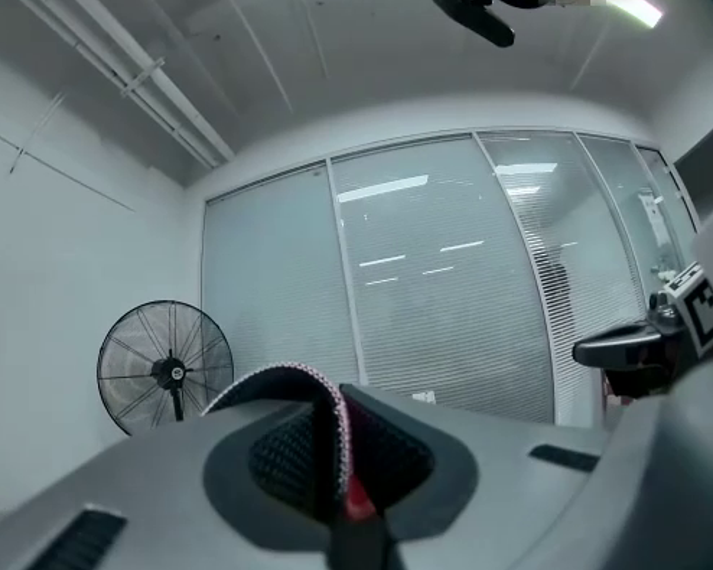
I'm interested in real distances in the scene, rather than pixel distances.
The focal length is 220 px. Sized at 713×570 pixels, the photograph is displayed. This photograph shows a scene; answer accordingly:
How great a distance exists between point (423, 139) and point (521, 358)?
1.468m

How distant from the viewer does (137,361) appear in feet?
2.291

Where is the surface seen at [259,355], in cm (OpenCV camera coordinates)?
(-56.3, 42.1, 116.1)

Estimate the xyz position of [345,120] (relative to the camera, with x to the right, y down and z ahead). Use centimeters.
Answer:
(-5.1, -124.5, 141.6)

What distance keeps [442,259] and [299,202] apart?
93.6cm

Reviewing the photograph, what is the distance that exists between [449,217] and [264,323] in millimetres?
1245

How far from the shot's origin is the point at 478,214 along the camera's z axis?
1.191 meters

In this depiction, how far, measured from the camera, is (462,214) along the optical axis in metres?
1.200

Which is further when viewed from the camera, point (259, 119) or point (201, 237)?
point (259, 119)

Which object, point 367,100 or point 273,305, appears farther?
point 367,100

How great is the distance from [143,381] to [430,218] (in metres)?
1.744

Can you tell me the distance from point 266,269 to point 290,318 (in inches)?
13.79

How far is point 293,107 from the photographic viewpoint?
151.2cm

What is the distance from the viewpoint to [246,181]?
54.45 inches

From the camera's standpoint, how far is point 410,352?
1.088 m

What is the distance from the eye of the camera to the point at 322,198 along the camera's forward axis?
131.4 centimetres

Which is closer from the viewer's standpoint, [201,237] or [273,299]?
[273,299]

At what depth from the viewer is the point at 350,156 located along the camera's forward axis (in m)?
1.355

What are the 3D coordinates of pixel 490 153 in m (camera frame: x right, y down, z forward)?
(0.927, -0.878, 1.255)

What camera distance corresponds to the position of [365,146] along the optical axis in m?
1.333

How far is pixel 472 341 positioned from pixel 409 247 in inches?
23.62
